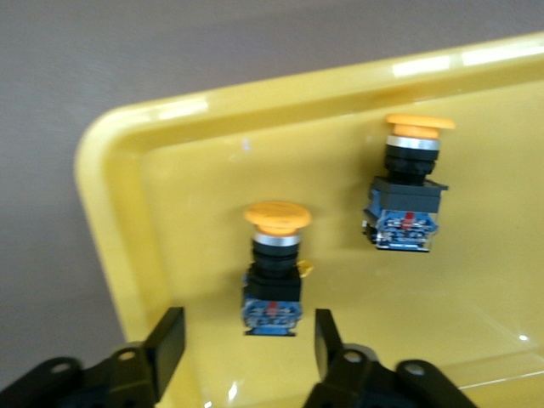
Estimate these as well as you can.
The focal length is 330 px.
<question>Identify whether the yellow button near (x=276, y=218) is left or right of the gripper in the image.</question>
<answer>right</answer>
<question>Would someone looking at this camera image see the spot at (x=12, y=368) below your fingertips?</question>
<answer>Yes.</answer>
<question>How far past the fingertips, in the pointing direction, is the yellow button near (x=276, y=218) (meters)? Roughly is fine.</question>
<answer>I'd say 0.02 metres.</answer>
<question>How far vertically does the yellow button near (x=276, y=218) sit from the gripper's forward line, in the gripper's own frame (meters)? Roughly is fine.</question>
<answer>0.05 metres up in the wrist view.</answer>
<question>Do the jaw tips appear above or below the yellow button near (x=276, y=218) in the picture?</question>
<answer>The jaw tips appear below the yellow button near (x=276, y=218) in the picture.</answer>
